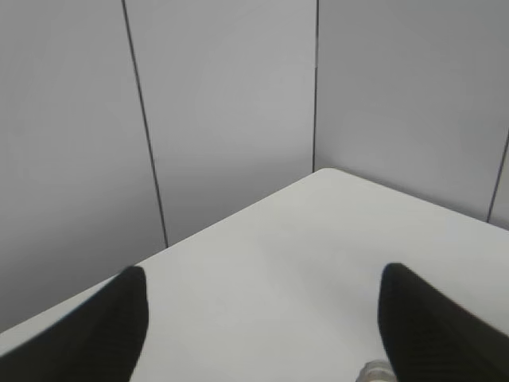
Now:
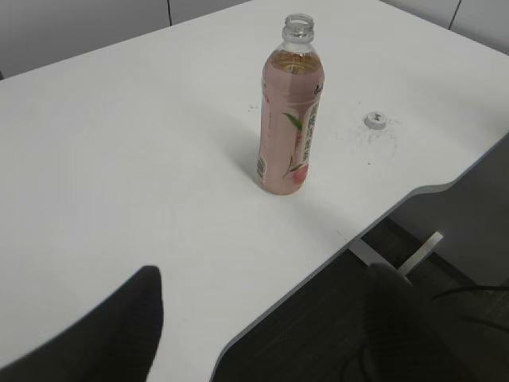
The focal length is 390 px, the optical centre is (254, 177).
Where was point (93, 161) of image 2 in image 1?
out of view
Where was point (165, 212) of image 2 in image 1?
out of view
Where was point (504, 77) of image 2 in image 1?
out of view
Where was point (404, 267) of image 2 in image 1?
out of view
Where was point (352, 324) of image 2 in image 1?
out of view
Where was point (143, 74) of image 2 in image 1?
hidden
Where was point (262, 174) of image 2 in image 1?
out of view
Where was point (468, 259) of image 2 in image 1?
out of view
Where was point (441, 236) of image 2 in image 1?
out of view
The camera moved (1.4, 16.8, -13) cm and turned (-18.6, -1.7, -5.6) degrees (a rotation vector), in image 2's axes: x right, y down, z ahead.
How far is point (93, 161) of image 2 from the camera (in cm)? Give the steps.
Match in image 1: out of view, so can't triangulate
Estimated depth ≈ 43.7 cm
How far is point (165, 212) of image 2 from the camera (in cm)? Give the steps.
Match in image 1: out of view, so can't triangulate
Estimated depth ≈ 39.0 cm
